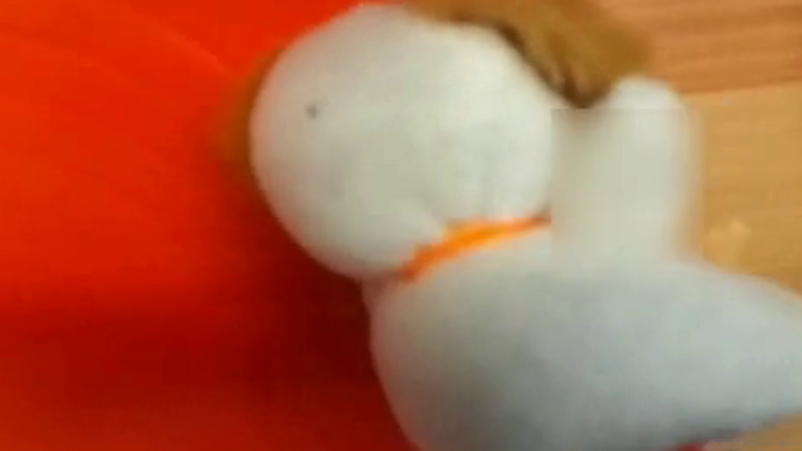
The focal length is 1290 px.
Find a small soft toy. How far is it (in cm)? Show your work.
Position in the image: (472, 157)
Edges: (372, 341), (693, 132)
Size in pixels = sqrt((693 - 372)**2 + (341 - 132)**2) = 383 px
True size ~ 4.4 cm
Depth = focal length * true size / size in pixels = 1290 * 4.4 / 383 = 14.8 cm
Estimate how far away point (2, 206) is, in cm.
16.4
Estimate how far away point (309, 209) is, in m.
0.148
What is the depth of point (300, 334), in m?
0.173
